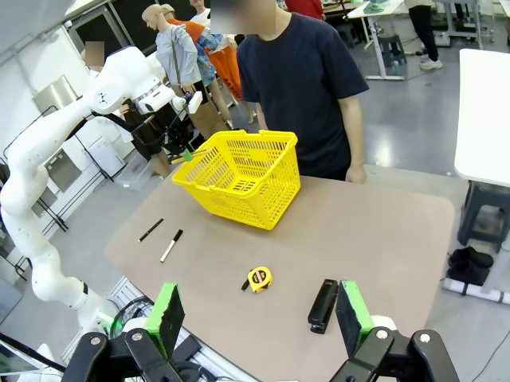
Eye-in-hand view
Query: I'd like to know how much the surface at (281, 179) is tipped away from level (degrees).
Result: About 82°
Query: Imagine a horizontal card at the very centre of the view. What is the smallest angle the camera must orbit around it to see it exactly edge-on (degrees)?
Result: About 37°
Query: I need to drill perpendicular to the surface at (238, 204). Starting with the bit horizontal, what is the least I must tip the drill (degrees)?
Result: About 8°
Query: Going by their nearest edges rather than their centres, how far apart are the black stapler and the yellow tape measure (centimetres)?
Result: About 13.9 cm
